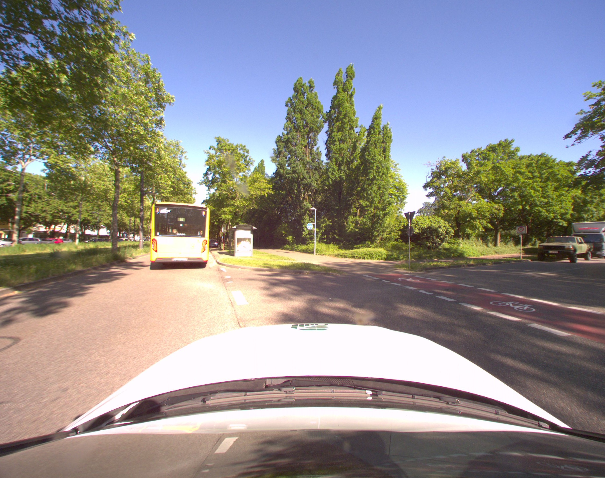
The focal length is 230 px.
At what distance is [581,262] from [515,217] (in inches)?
674

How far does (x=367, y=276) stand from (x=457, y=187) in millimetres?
18993

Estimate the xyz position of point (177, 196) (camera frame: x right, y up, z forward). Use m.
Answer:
(-20.66, 6.51, 36.29)

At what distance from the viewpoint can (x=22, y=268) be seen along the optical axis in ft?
26.2

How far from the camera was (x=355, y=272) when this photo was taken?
11173 mm

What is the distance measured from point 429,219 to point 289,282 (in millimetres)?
18357

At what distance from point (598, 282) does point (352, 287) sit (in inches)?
399

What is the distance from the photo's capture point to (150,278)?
8751 mm

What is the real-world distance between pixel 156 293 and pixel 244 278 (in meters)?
3.08

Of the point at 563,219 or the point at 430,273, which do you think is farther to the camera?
the point at 563,219

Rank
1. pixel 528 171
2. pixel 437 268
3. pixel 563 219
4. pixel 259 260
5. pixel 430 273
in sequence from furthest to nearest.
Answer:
pixel 563 219
pixel 528 171
pixel 259 260
pixel 437 268
pixel 430 273

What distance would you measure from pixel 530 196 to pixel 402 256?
15326mm

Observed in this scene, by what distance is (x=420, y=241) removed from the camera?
69.2ft

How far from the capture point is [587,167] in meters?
11.1

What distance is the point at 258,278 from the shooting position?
879cm

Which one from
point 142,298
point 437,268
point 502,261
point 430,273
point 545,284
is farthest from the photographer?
point 502,261

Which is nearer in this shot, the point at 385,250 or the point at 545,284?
the point at 545,284

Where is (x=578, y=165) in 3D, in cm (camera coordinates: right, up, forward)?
(1417, 373, 1178)

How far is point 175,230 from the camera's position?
1082 centimetres

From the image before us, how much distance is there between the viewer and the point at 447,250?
21.1m

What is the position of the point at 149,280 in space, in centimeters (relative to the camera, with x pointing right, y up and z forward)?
(-579, -154, 831)

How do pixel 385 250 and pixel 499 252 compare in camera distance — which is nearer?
pixel 385 250

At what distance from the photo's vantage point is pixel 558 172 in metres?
22.0
